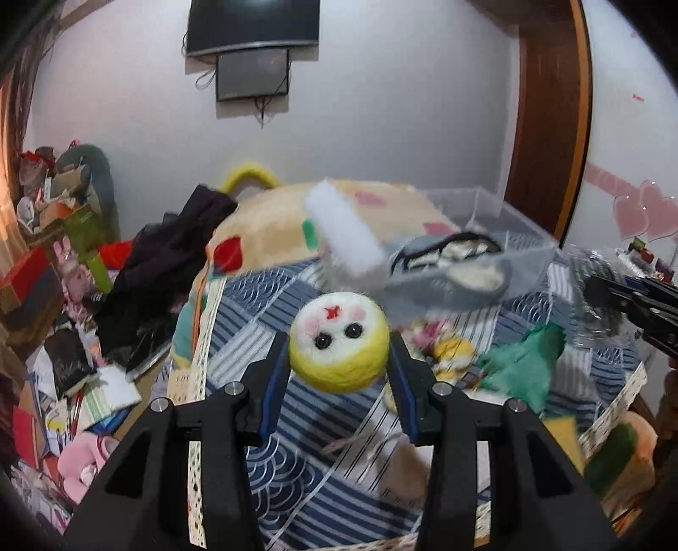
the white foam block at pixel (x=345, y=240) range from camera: 0.186 m
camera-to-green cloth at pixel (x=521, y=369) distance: 0.160 m
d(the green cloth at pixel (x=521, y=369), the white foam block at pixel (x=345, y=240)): 0.174 m
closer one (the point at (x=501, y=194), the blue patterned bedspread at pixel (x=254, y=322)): the blue patterned bedspread at pixel (x=254, y=322)
